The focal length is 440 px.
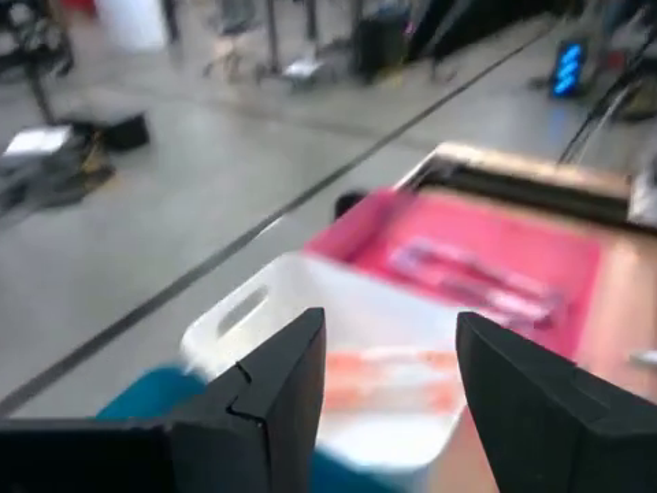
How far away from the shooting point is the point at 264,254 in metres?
2.07

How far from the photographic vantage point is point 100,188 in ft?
8.96

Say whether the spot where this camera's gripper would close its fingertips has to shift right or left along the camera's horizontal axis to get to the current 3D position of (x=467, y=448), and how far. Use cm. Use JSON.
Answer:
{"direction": "right", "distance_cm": 8.9}

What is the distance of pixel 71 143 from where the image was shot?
297.5 cm

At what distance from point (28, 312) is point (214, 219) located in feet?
2.97

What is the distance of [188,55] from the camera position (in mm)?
5520

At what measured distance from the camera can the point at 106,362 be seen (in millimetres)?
1568

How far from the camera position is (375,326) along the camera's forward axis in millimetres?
384

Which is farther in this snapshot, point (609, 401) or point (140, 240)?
point (140, 240)

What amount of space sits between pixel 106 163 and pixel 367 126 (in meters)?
1.83

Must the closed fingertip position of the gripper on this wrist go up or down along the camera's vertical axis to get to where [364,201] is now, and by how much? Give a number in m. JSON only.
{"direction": "up", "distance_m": 0.072}

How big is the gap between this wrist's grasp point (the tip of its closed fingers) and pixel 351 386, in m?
0.26

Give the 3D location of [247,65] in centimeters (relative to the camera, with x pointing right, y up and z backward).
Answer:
(-86.5, 194.4, -480.5)

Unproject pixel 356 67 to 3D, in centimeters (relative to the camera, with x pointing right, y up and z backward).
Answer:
(29.0, 180.0, -446.4)

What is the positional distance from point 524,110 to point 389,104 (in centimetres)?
113.5

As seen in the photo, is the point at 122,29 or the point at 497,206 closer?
the point at 497,206

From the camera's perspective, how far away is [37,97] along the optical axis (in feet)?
9.69

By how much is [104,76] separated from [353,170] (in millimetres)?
3538

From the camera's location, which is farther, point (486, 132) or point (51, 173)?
point (486, 132)

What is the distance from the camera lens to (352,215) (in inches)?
19.63

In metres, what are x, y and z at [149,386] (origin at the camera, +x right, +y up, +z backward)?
(-0.124, -0.098, -0.314)

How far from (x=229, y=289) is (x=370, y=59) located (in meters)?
3.34

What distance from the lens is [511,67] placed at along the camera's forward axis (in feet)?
15.62

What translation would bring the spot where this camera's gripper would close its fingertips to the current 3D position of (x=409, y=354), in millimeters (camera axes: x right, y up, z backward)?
(51, -67, -249)

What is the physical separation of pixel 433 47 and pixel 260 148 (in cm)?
300.4

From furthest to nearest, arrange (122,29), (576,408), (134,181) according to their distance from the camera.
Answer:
(122,29) > (134,181) > (576,408)

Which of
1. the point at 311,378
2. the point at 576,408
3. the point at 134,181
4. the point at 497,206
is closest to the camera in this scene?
the point at 576,408
